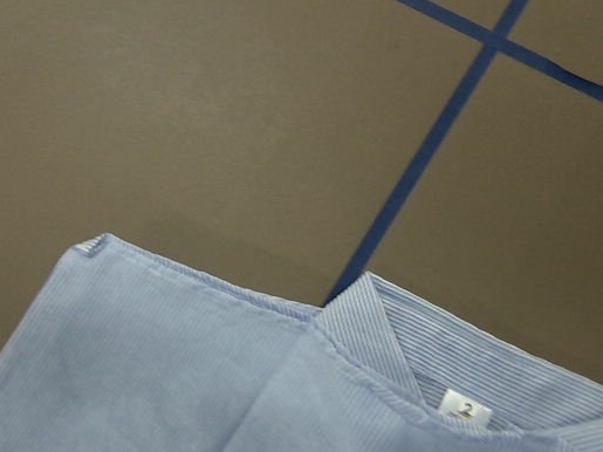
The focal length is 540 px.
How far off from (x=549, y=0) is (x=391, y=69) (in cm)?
11.1

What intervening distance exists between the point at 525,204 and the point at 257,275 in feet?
0.541

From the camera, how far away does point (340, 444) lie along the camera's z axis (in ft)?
0.948

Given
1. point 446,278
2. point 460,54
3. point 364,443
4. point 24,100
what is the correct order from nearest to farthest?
point 364,443
point 446,278
point 460,54
point 24,100

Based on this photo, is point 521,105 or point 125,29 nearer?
point 521,105

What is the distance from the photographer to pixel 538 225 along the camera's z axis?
31.4cm

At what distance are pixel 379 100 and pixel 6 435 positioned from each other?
304mm

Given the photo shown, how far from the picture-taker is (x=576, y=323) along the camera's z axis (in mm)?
300

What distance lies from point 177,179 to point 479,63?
0.206m

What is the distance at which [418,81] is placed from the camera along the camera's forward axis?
13.50 inches

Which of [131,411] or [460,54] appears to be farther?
[460,54]

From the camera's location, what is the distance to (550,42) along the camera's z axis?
0.337 metres

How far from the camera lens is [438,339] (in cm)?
29.9

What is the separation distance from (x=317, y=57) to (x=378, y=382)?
0.207m

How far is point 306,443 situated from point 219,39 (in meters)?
0.262

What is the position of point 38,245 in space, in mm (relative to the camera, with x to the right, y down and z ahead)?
(-170, 12, 352)

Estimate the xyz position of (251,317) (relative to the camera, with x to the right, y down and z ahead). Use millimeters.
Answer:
(-29, 53, 313)

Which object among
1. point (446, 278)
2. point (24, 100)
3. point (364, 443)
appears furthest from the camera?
point (24, 100)

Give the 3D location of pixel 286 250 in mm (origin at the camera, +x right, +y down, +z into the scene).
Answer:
(-9, 14, 328)

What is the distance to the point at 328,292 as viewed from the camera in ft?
1.043

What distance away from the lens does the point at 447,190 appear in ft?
1.066

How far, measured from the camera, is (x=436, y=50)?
346 millimetres

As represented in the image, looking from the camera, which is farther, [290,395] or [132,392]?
[132,392]
